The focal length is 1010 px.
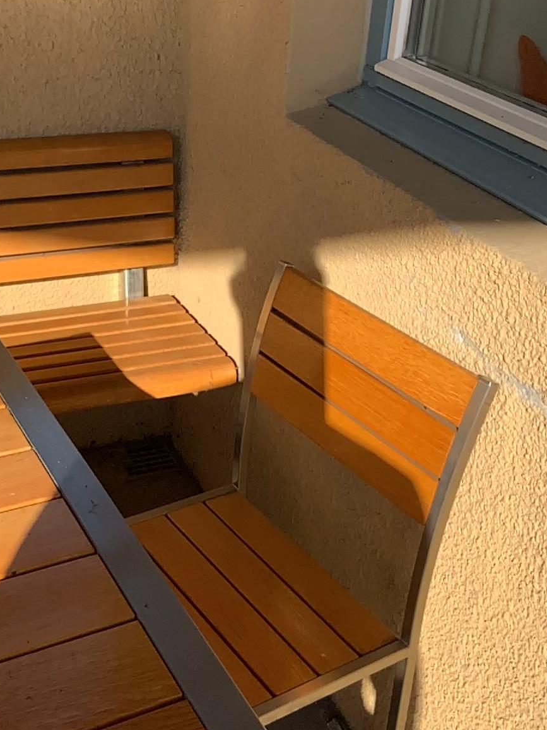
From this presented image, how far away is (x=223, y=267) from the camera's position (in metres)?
2.14

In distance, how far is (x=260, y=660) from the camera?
137 centimetres

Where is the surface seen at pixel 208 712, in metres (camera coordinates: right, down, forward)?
(-0.06, 0.32, 0.93)

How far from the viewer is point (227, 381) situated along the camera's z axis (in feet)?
6.75

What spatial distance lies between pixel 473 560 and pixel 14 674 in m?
0.70

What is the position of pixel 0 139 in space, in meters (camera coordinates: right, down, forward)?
(-0.59, -0.49, 2.15)

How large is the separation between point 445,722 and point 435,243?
28.4 inches

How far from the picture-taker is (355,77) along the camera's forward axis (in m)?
1.80

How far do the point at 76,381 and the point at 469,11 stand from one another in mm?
1047

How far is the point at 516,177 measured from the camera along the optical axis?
142cm

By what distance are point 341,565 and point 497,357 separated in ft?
2.09

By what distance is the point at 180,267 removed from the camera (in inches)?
92.0

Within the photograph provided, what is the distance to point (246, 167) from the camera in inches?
76.8

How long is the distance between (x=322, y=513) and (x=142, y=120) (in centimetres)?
101

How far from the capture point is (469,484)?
4.57 ft

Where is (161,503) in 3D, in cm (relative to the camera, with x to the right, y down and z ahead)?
(-26, 33, 238)

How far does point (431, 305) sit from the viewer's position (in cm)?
141

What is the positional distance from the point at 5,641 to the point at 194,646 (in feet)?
0.61
